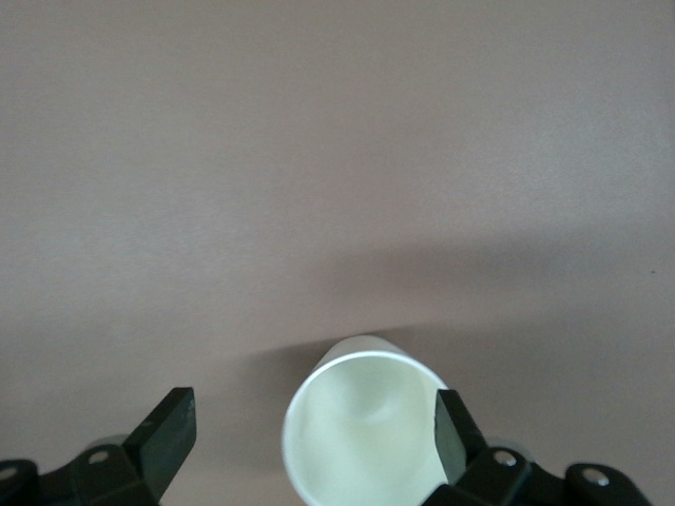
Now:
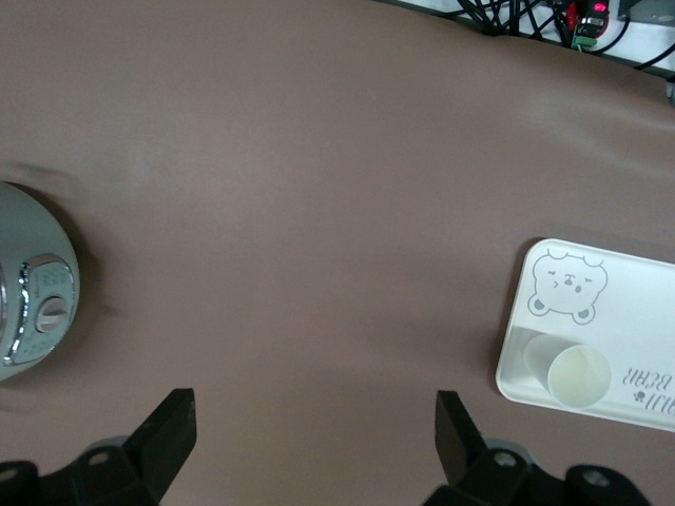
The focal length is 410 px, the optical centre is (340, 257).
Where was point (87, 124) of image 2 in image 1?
out of view
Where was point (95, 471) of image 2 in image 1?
on the gripper
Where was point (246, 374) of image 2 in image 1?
[248, 435]
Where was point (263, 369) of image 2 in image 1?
[277, 411]
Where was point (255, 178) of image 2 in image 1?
[122, 38]
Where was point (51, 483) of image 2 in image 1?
on the gripper
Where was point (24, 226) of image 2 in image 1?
out of view
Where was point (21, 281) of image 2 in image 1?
out of view
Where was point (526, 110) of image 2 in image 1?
out of view
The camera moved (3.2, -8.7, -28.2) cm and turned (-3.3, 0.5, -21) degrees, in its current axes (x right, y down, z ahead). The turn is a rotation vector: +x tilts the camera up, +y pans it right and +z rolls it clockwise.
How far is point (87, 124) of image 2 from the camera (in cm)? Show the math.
Same point in image 1: out of view, so can't triangulate
Depth by eye ≈ 50.9 cm
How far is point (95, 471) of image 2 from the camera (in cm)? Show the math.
Same point in image 1: it moves with the camera, so can't triangulate
Depth by eye ≈ 9.8 cm
